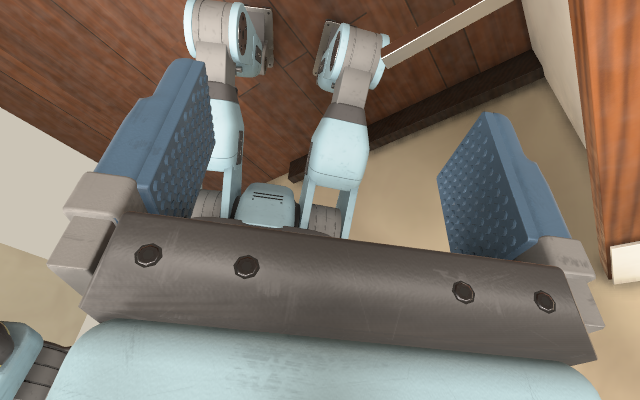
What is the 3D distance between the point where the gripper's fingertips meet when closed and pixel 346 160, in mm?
666

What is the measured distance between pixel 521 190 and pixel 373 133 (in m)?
1.490

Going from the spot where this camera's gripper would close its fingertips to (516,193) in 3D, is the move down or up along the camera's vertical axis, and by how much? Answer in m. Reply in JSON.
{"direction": "down", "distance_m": 0.026}

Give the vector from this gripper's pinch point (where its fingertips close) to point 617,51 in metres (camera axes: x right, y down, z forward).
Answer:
(0.318, -0.135, 0.240)

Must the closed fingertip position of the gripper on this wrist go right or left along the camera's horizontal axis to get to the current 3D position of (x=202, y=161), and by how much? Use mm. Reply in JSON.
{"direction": "left", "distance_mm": 50}

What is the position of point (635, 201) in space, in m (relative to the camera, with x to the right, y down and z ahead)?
(0.540, 0.003, 0.576)

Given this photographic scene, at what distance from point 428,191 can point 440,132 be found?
0.286 meters

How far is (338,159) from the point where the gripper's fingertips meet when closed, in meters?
0.662

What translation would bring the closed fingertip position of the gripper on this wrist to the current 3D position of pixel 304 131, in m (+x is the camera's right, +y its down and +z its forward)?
(-0.083, -0.309, 1.525)

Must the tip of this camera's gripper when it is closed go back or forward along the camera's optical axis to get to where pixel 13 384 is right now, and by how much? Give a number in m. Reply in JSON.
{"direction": "forward", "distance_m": 0.267}

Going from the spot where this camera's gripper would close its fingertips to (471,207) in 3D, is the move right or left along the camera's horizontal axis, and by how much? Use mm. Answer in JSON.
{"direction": "right", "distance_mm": 45}

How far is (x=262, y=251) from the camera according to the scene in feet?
0.215

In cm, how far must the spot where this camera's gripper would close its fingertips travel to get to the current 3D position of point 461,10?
49.2

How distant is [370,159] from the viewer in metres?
1.564

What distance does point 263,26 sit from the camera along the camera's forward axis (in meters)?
1.207

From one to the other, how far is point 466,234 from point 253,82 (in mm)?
1461

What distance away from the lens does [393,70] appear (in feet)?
4.460

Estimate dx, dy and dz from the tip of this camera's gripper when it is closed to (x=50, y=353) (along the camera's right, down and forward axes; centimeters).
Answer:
(-37.8, 23.9, 33.5)

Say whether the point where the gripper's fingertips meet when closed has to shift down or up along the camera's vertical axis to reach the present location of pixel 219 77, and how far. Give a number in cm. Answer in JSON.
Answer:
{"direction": "up", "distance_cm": 25.4}

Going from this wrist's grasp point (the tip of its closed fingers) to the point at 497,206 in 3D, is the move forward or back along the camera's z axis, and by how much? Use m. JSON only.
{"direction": "back", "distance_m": 0.027}
